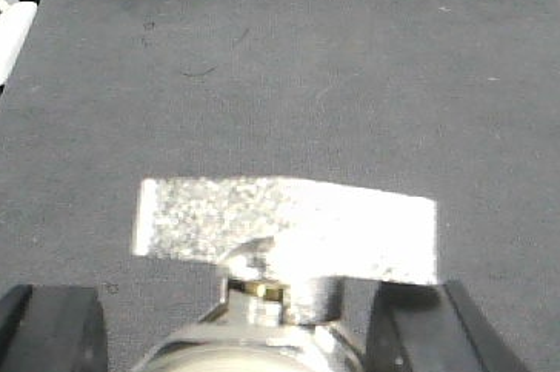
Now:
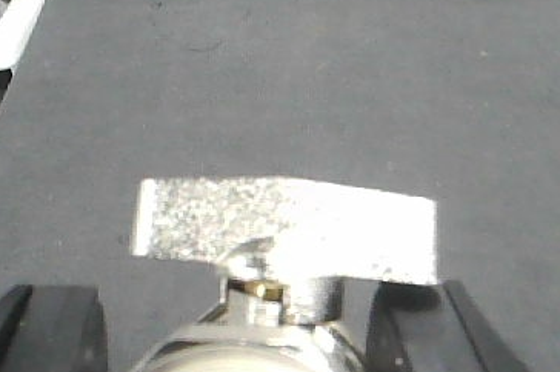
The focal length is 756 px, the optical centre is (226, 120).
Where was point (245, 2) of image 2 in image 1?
[242, 21]
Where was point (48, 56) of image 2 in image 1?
[36, 80]
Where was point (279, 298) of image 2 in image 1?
moved
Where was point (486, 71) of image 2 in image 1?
[495, 98]
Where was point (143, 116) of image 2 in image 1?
[135, 146]
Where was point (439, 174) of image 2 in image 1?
[447, 212]
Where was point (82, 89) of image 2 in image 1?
[71, 117]
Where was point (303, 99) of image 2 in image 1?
[304, 128]
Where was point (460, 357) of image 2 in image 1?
on the gripper
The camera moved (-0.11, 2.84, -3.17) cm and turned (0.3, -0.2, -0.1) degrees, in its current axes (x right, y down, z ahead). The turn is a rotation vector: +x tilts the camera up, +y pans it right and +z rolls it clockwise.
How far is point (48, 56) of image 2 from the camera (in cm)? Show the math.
Match in image 1: (36, 80)
Lens distortion: small
With the camera's turn undone = (36, 80) rotated by (-0.3, 0.2, 0.1) degrees = (39, 84)
Shift in y = 84 - 56 = 28 px
Pixels from centre = 84 - 120 = -36 px
Depth = (focal length · move down - pixels from centre · move ahead) / shift = (756 · 2.84 - (-36) · (-3.17)) / 28 = (2147.04 - 114.12) / 28 = 2032.92 / 28 = 72.6 cm
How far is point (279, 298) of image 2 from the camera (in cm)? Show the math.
Match in image 1: it moved, so can't triangulate
Depth by eye ≈ 9.9 cm
